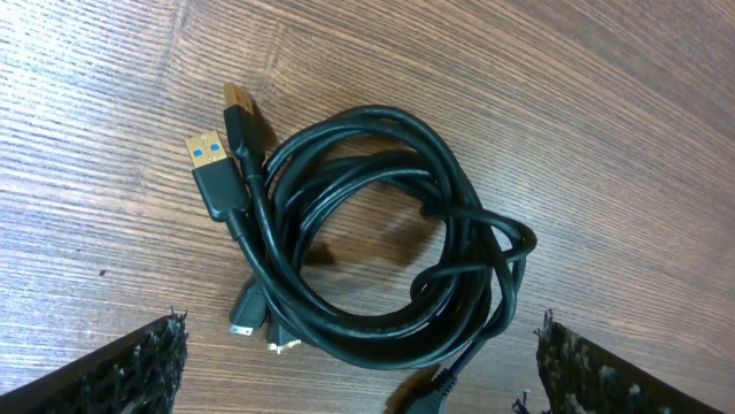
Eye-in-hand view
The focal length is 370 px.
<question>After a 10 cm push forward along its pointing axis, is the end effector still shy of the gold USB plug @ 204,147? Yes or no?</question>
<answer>no</answer>
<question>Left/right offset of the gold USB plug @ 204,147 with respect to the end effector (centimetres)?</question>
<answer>left by 5.7</answer>
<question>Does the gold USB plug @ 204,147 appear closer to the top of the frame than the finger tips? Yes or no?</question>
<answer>yes</answer>
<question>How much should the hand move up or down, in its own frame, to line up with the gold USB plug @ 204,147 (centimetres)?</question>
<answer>up by 3.4</answer>
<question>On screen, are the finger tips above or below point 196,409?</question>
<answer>above</answer>
